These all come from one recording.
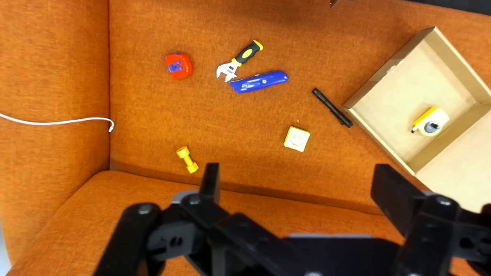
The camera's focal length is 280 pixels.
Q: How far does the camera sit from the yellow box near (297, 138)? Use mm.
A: 713 millimeters
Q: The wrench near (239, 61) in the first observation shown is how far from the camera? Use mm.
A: 677 millimeters
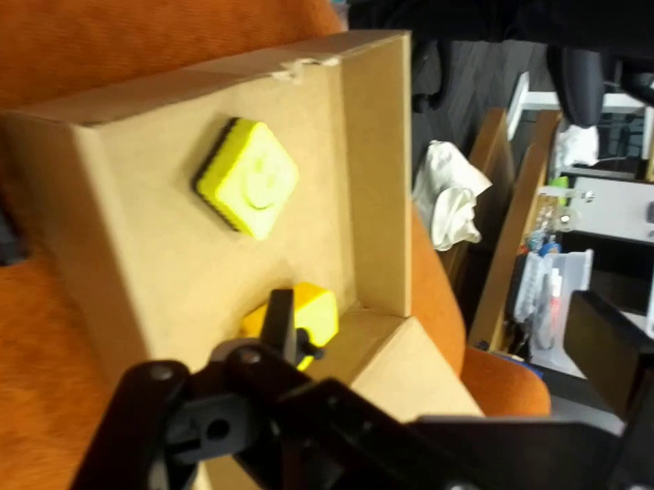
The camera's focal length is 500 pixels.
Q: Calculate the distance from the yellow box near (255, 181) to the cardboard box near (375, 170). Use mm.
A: 130 millimeters
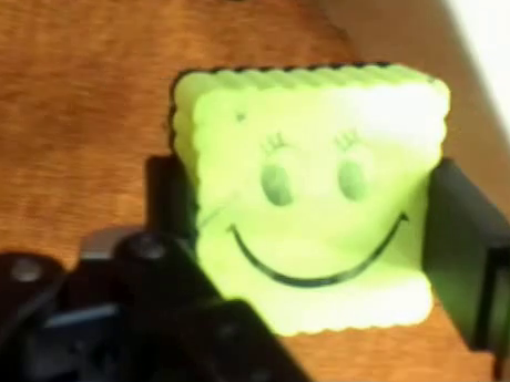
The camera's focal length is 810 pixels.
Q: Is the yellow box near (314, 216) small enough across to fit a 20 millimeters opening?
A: No
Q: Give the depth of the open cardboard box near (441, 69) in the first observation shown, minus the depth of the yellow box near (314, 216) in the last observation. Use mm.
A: 525 millimeters
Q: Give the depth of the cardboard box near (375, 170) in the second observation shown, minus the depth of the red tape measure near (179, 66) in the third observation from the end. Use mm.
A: -282 millimeters
